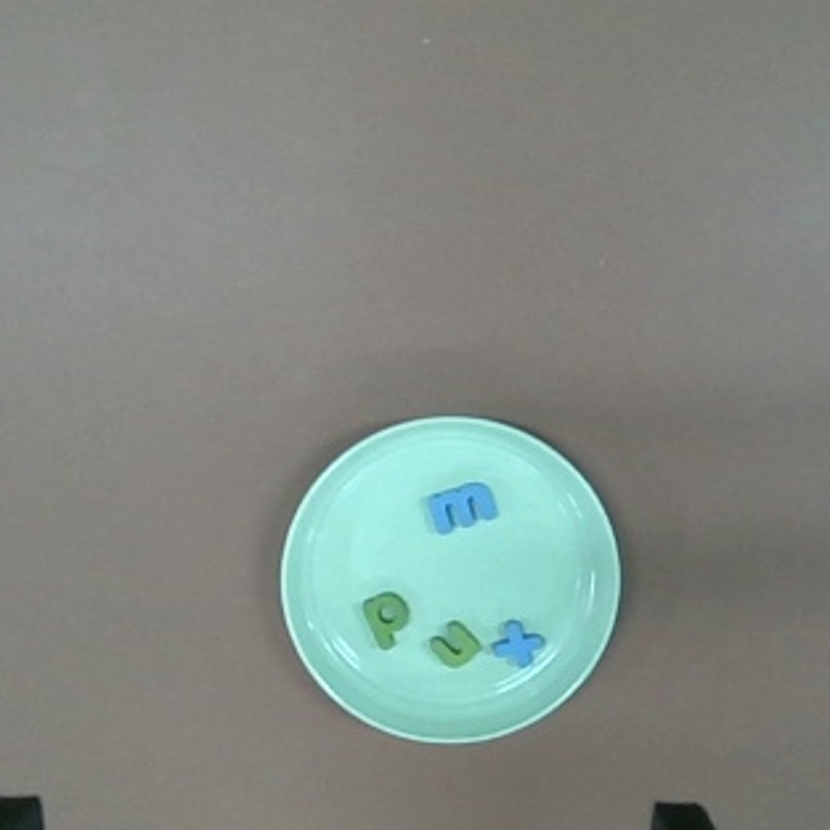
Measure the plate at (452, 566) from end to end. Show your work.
True size: about 20.0 cm
Endpoints: (282, 579), (619, 579)
Size in the image = 619 - 282 = 337 px
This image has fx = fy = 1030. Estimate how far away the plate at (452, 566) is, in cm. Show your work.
Distance from the camera = focal length * true size / size in the image = 1030 * 20.0 / 337 = 61.1 cm
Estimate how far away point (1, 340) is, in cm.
60.8
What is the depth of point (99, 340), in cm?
60.9
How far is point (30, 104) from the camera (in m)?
0.586
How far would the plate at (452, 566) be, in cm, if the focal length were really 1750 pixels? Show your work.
Distance from the camera = focal length * true size / size in the image = 1750 * 20.0 / 337 = 103.9 cm
